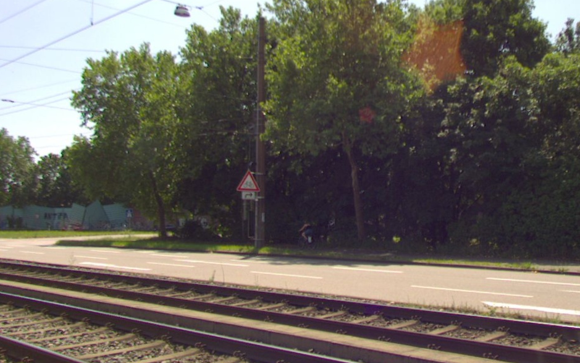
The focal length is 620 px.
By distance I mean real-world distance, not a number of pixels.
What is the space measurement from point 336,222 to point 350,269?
631 inches

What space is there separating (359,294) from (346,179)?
23528 mm

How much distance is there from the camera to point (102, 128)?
51.8 metres

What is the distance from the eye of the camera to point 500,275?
17820 millimetres

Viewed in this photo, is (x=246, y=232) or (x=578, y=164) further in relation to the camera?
(x=246, y=232)

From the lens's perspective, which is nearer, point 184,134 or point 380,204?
point 380,204

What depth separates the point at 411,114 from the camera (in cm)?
3043

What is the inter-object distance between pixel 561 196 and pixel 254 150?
64.8ft

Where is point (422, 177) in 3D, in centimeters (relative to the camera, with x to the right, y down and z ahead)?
(608, -17, 2766)

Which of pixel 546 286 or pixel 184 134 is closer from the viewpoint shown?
pixel 546 286

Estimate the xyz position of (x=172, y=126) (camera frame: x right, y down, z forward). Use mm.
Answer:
(-7589, -3501, 41975)

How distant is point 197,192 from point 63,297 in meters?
33.6

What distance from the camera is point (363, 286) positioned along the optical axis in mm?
14303

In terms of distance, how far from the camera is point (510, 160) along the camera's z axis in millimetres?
24663

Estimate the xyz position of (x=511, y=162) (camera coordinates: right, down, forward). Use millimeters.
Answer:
(9099, -767, 24541)

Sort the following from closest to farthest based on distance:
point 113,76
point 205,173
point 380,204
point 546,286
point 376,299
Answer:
point 376,299 < point 546,286 < point 380,204 < point 205,173 < point 113,76

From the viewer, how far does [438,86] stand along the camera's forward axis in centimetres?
2861

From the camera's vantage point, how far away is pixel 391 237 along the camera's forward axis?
36205 mm

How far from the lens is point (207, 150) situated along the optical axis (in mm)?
41023

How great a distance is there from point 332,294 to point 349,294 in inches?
14.0

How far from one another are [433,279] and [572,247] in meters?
8.81

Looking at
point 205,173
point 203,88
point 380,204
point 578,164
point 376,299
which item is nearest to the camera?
point 376,299

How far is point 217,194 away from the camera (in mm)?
44576
